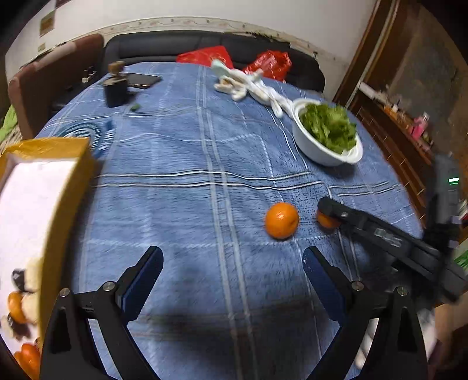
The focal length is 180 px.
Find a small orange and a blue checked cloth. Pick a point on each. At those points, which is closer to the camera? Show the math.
Small orange: pixel (281, 218), depth ≈ 16.9 cm
Blue checked cloth: pixel (194, 168), depth ≈ 21.3 cm
Comparison: 16.9 < 21.3
Answer: small orange
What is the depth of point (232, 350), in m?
0.110
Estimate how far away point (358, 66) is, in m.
0.933
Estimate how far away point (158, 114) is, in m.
0.267
